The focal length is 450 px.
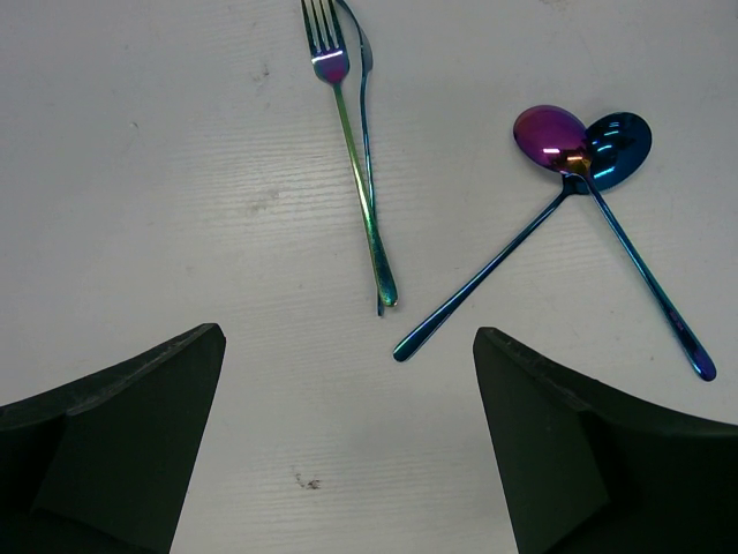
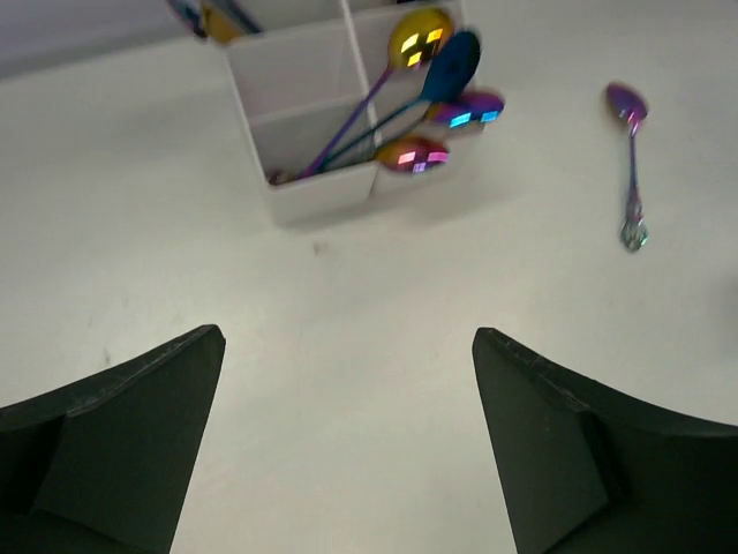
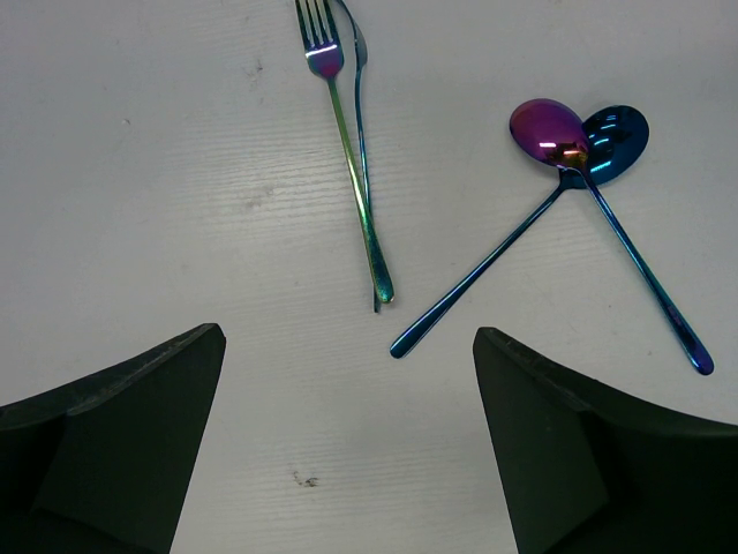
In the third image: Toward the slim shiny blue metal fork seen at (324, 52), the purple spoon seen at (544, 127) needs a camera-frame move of 13.5 centimeters to the left, 5.3 centimeters up and 1.5 centimeters forward.
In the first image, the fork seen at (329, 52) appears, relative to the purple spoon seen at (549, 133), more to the left.
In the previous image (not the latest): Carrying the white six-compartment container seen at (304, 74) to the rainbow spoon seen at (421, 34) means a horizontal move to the right in the frame.
